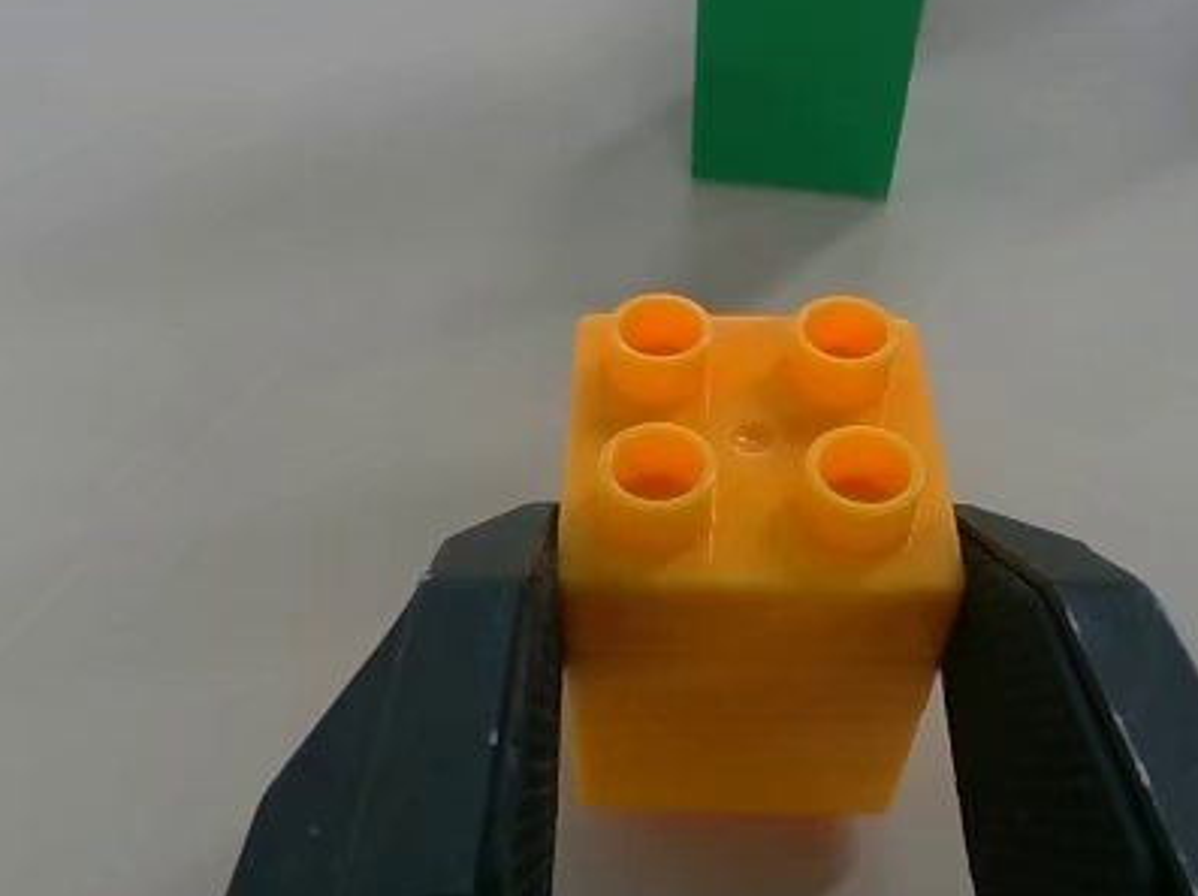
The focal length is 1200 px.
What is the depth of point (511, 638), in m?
0.075
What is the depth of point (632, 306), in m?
0.101
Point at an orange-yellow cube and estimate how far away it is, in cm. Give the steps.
Location: (761, 562)
Edges: (562, 558), (961, 558)
Size in pixels = 961 - 562 = 399 px
Real size ~ 3.0 cm
Depth = focal length * real size / size in pixels = 1200 * 3.0 / 399 = 9.0 cm
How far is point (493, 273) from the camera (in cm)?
18.2
